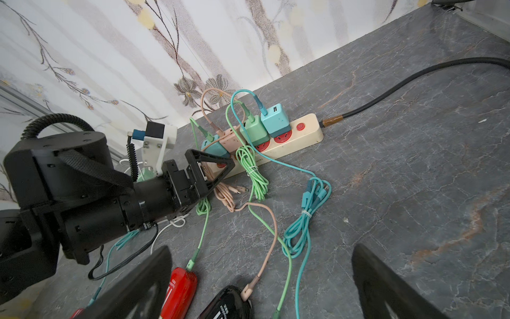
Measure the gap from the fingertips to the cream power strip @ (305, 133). 244 mm
